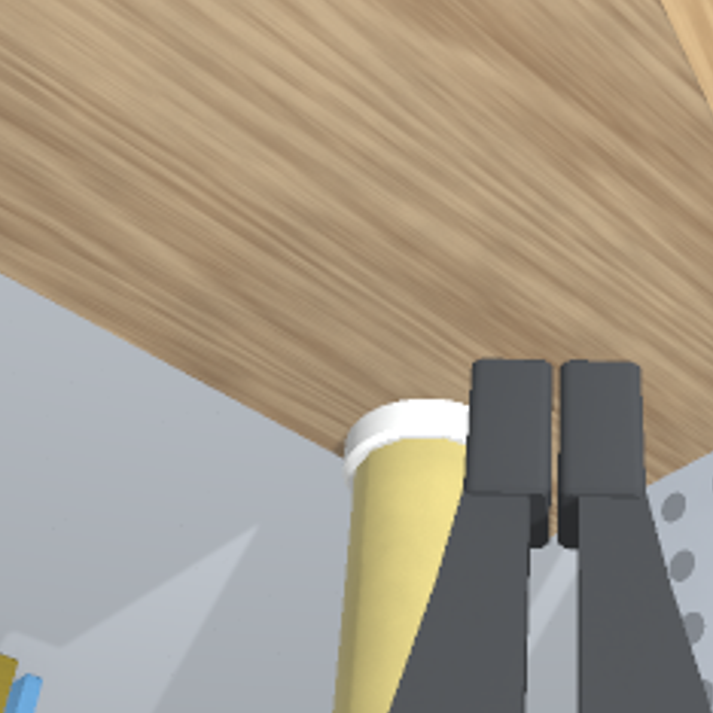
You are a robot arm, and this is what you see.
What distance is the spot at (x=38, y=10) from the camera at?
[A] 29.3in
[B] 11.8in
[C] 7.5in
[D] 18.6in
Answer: D
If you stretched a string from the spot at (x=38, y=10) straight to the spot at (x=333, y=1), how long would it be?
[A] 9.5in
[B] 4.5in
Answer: B
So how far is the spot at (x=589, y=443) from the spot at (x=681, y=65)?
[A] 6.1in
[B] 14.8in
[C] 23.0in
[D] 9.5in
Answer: B
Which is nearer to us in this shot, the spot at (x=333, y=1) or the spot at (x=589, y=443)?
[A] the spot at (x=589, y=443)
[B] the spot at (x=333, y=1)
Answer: A
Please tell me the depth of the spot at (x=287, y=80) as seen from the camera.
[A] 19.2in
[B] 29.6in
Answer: A
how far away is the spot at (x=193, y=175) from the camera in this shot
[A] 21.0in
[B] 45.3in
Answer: A
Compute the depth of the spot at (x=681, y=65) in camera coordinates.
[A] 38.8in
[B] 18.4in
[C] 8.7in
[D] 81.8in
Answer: B
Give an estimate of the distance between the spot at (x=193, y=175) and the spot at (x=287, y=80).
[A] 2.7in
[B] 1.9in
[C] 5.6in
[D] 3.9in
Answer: A
